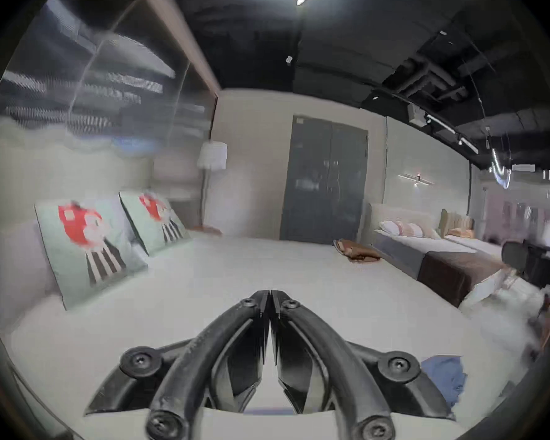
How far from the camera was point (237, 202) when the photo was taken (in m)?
2.866

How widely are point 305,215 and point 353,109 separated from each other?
2254 mm

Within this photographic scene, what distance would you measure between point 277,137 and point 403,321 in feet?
9.554

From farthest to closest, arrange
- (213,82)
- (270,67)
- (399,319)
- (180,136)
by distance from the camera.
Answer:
1. (270,67)
2. (213,82)
3. (180,136)
4. (399,319)

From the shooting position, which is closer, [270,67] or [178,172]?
[178,172]

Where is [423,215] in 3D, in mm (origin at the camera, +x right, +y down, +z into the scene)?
(3129, -89, 2857)

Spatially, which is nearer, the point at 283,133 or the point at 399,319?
the point at 399,319

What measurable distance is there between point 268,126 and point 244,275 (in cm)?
269.1

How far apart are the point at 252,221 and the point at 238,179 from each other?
0.741m

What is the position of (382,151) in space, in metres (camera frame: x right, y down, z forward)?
(2.068, -1.308, 2.815)

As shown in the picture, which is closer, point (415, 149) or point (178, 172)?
point (178, 172)

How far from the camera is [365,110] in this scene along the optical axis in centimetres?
269.0

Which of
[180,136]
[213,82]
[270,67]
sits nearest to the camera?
[180,136]

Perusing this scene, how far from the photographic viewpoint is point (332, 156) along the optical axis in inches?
111.17

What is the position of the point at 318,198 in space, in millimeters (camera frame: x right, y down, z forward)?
(736, -358, 2931)

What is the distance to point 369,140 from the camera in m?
2.785

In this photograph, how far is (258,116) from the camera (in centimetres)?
268.8

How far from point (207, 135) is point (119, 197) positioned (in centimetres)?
226.8

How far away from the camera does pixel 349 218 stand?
3.008 meters

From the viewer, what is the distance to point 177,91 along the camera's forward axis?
1.420 metres

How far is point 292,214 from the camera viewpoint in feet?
9.706

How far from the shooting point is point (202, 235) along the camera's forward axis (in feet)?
4.088

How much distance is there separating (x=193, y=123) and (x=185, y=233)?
180.4cm
